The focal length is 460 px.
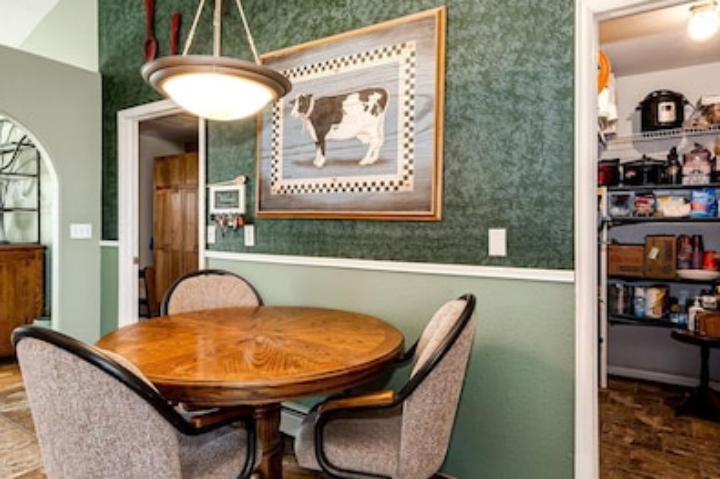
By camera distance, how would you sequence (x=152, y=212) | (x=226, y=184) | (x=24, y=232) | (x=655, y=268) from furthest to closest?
(x=152, y=212) → (x=24, y=232) → (x=655, y=268) → (x=226, y=184)

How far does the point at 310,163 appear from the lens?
261 cm

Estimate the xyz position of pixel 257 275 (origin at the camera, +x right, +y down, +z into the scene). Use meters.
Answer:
(-0.65, 0.22, 2.86)

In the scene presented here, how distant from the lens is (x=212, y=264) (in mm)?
3104

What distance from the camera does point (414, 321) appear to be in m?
2.30

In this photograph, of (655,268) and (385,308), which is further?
(655,268)

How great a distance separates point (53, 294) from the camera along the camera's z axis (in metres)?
3.55

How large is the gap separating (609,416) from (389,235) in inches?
79.8

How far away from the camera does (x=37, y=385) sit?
43.8 inches

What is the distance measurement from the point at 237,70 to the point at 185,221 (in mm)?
4148

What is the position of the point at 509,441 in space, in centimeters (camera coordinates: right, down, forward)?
(66, 90, 210)

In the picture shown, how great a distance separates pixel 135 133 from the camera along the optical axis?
3622 mm

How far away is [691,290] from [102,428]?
4.07 m

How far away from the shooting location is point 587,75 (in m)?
1.86

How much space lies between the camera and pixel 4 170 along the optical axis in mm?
4580

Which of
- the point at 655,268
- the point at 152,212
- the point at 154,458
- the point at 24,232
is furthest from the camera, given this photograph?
the point at 152,212

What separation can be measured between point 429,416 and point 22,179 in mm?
4893

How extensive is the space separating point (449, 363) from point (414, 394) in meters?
0.15

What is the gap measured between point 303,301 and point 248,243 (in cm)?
56

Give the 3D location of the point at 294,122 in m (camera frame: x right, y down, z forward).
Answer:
(-0.39, -0.69, 2.65)

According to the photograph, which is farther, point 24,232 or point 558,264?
point 24,232

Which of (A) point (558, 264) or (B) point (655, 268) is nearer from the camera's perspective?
(A) point (558, 264)

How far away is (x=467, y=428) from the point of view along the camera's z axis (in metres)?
2.21
